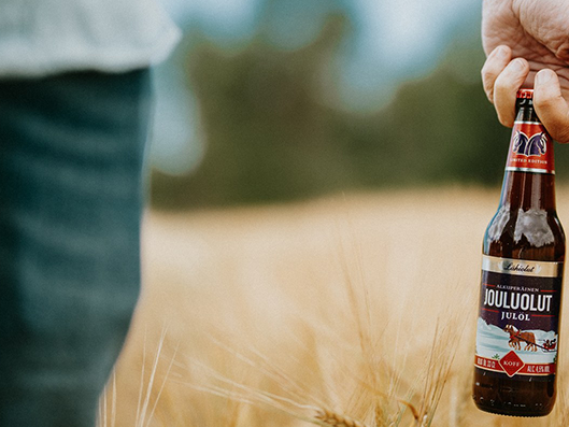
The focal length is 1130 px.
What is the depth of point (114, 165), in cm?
52.3
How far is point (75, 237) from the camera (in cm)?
51.2
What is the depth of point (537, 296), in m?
0.784
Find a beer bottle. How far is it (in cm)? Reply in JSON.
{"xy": [522, 280], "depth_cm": 78.8}
